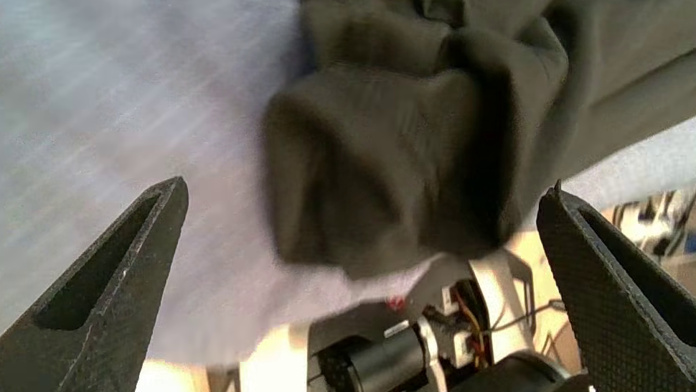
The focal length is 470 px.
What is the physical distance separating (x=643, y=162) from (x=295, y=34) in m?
0.246

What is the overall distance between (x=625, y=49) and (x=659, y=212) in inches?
48.45

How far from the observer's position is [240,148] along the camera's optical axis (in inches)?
6.20

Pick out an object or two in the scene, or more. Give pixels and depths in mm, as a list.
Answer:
- garment [412,128]: 121 mm

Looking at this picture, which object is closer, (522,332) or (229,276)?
(229,276)

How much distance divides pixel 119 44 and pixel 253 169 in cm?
5.6

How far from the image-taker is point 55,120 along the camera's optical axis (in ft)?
0.445

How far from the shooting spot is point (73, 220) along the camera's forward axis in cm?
14.8

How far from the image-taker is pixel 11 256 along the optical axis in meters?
0.151

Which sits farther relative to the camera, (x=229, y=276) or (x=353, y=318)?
(x=353, y=318)

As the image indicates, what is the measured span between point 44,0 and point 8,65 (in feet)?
0.070

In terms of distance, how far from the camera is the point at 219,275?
0.570 ft

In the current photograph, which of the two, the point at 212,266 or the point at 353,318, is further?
the point at 353,318

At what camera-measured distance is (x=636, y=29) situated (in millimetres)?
189

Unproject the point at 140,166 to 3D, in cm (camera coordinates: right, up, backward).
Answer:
(-6.6, 0.9, -14.7)

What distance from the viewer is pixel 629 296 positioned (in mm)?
86

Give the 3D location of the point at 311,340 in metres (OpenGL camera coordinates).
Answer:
(-0.047, -0.179, -0.572)

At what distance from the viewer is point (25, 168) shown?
139mm
